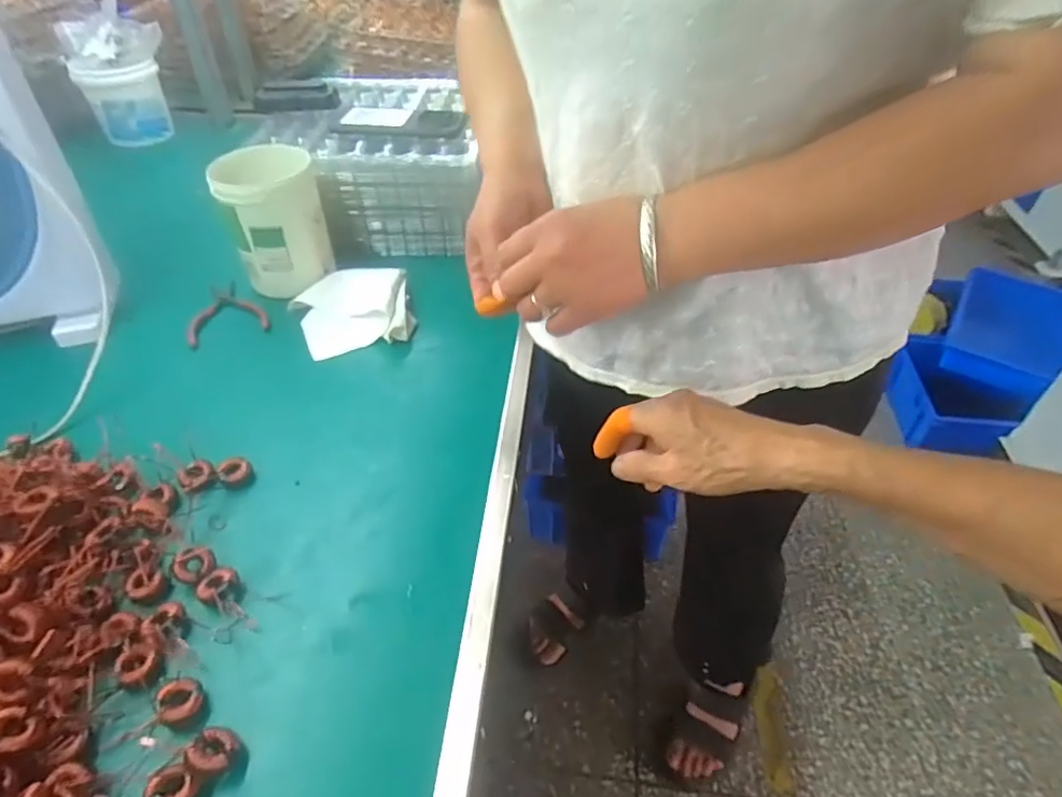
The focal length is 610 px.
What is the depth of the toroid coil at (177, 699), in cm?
37.7
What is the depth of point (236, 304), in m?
0.685
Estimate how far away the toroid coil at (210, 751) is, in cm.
35.4
